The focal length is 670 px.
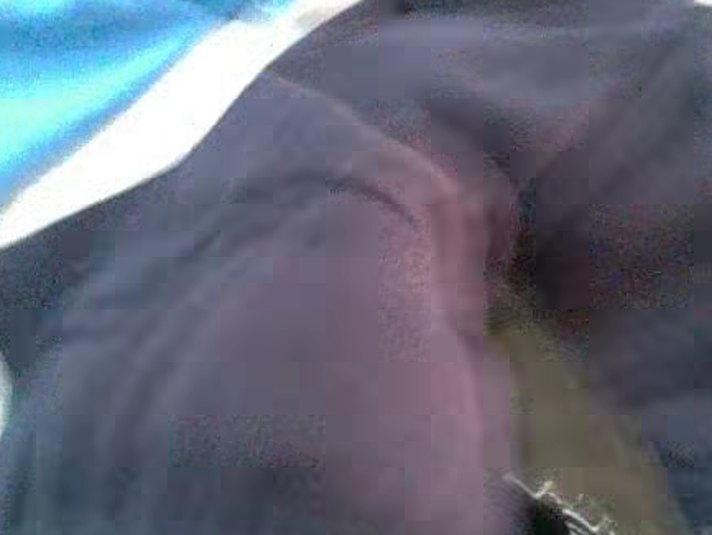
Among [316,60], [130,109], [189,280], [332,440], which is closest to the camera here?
[332,440]

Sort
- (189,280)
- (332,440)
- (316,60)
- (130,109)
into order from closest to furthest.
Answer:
(332,440) < (189,280) < (316,60) < (130,109)

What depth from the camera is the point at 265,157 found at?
0.10 m

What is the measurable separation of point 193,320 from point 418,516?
0.111 feet

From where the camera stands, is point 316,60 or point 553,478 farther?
point 316,60

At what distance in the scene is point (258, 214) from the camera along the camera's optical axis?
88 millimetres

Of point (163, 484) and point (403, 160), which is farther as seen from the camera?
point (403, 160)

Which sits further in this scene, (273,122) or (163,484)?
(273,122)

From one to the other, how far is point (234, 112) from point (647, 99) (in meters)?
0.07

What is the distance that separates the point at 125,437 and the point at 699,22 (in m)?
0.14

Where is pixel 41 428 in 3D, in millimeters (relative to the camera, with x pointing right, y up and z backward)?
(-34, -17, -73)

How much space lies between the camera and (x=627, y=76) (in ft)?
0.41

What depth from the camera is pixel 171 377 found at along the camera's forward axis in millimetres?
70

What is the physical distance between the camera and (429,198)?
9.2 centimetres

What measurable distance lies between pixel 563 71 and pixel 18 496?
0.362 ft

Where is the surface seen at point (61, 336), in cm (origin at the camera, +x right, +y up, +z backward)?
(-3.5, -0.8, -8.1)

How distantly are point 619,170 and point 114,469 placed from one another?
0.294ft

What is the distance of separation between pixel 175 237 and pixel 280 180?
0.02m

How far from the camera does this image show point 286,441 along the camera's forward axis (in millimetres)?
61

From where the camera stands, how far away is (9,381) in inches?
3.78

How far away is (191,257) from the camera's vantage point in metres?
0.09

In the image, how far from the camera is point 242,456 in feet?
0.20

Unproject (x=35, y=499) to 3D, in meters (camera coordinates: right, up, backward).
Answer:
(-0.033, -0.024, -0.069)
